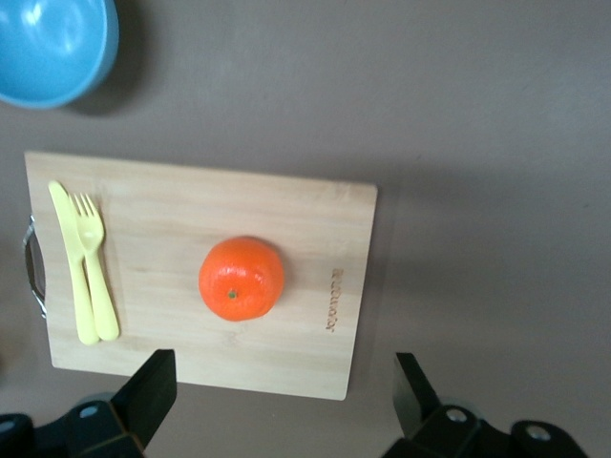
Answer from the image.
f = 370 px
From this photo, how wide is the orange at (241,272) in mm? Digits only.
74

